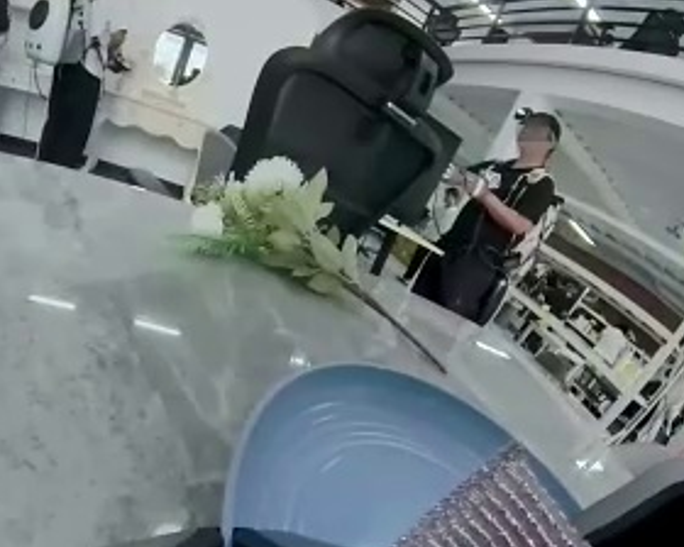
does the spot at pixel (x=94, y=540) exceed 18 centimeters in distance from the camera
Answer yes or no.
=> No.
How far from the spot at pixel (x=477, y=518) is the spot at pixel (x=506, y=470)? Answer in a sentence.
=> In the real scene, the spot at pixel (x=506, y=470) and the spot at pixel (x=477, y=518) are separated by 1.9 centimeters, point to point.
What is the true 3D distance from the spot at pixel (x=223, y=10) to the spot at pixel (x=94, y=540)? Answer in a sentence.
=> The estimated distance from the spot at pixel (x=94, y=540) to the spot at pixel (x=223, y=10) is 390.3 centimeters.
What's the depth of the spot at pixel (x=506, y=470) in this frame? Answer in a sentence.
=> Along the camera's viewing axis, the spot at pixel (x=506, y=470) is 11.8 centimeters out.
Between the spot at pixel (x=301, y=514) and the spot at pixel (x=438, y=123), which is nearer the lens? Answer in a sentence.
=> Between the spot at pixel (x=438, y=123) and the spot at pixel (x=301, y=514), the one that comes first in depth is the spot at pixel (x=301, y=514).
